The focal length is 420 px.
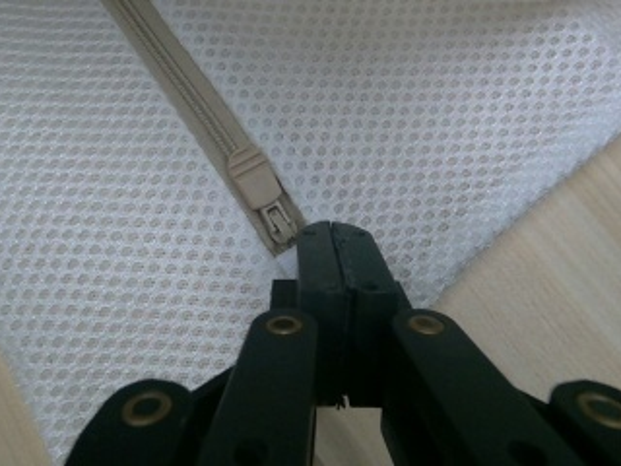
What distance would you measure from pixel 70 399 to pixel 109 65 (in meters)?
0.093

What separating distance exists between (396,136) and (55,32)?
10.7 centimetres

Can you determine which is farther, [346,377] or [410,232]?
[410,232]

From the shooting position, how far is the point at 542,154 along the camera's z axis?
0.120 meters

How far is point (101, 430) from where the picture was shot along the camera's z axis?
1.92 inches

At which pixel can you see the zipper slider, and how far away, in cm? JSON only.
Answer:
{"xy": [259, 183], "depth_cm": 10.6}

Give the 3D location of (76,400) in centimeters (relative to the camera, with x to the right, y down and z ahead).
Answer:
(-5.4, 3.9, 9.5)

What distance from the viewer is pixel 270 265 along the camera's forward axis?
102 millimetres

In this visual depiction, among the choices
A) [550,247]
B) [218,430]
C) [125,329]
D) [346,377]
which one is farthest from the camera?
[550,247]

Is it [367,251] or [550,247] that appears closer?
[367,251]

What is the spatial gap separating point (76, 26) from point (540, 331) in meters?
0.160

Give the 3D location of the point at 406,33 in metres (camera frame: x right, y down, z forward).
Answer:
(0.029, -0.060, 0.127)

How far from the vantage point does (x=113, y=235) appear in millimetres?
102

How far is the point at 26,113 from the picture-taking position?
109mm

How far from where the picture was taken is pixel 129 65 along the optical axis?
0.404 ft

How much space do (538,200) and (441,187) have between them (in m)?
0.035

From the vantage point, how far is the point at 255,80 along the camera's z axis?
0.124 meters

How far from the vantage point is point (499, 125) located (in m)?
0.120

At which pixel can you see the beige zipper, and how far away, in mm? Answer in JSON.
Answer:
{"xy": [183, 92], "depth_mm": 122}
